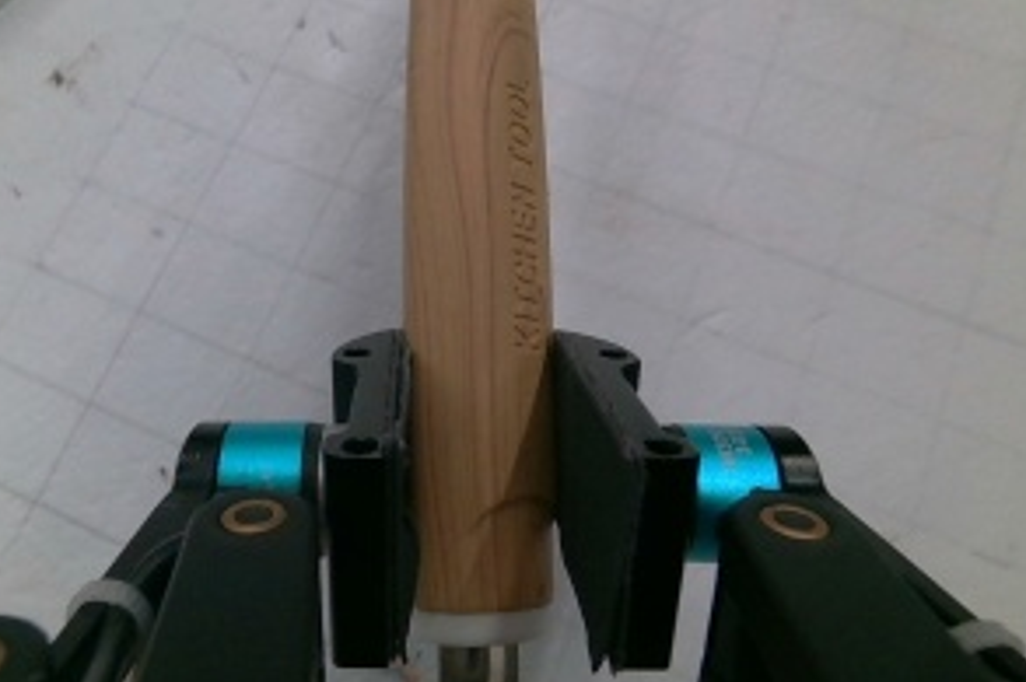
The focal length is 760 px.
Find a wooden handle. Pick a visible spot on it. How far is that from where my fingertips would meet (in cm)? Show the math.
Where the fingertips would meet: pixel (471, 409), depth ~ 11.4 cm
Wooden handle: pixel (474, 148), depth ~ 9.0 cm
Forward = object depth - fingertip depth = 9.0 - 11.4 = -2.4 cm
Right of the fingertips ~ -0.2 cm
Down from the fingertips ~ -3.2 cm
Distance = sqrt(forward**2 + right**2 + down**2) = sqrt((-2.4)**2 + (-0.2)**2 + (-3.2)**2) = 4.0 cm
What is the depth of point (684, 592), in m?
0.117
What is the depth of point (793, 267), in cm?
14.4
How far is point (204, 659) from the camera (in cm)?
5.3
